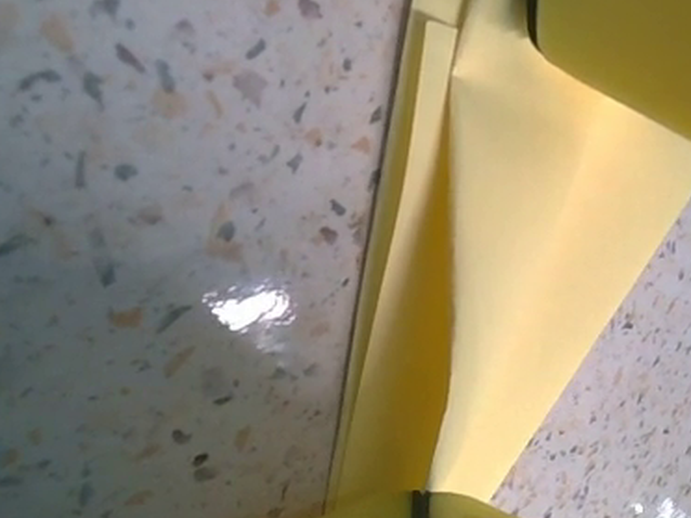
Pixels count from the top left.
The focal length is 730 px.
When the spot at column 26, row 396 and the yellow paper sheet seen at column 513, row 284 are compared by camera distance, the farther is the yellow paper sheet seen at column 513, row 284.
Seen from the camera, of the spot at column 428, row 99 and the spot at column 638, row 132 the further one is the spot at column 638, row 132.
The distance from the tabletop seen at column 95, row 195 to the spot at column 140, row 479 is 2.9 cm.
The distance between the lens and the spot at column 335, row 294 is 8.4 cm.
In the real scene, the yellow paper sheet seen at column 513, row 284 and the spot at column 212, row 207 are separated by 5.0 cm, point to point.
From the lens, the tabletop seen at column 95, row 195 is about 6.4 cm away.
The z-distance from the camera to the spot at column 212, row 207 is 7.1 cm.
